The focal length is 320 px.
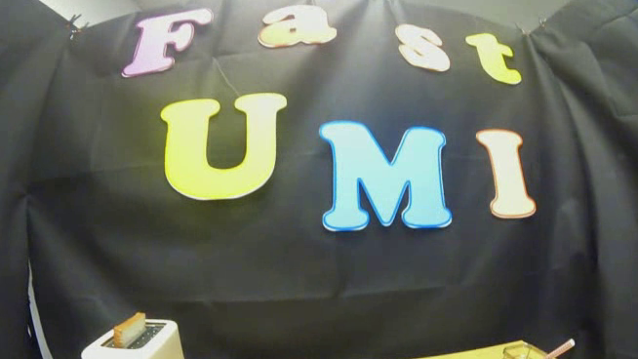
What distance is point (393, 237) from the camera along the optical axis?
2.474ft

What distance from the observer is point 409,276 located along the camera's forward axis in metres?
0.732

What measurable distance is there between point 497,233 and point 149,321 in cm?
90.0

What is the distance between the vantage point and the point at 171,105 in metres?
0.796

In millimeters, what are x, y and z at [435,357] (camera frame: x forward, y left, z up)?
(612, -293, -463)

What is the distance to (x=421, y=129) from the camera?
84.5cm

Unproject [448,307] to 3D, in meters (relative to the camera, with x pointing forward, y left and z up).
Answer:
(0.721, -0.346, -0.361)

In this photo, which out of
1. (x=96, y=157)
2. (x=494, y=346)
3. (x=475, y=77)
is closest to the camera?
(x=494, y=346)

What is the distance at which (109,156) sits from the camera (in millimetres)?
739

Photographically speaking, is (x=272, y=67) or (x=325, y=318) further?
(x=272, y=67)

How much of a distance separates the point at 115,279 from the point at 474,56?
1.371 m

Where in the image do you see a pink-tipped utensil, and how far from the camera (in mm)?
(554, 352), 379 mm

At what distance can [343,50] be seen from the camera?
903 mm

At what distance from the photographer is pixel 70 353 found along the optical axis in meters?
0.582

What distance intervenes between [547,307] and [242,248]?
950 mm

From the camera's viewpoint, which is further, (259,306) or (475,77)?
(475,77)

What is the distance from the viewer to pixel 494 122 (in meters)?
0.890

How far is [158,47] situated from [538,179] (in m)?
1.273
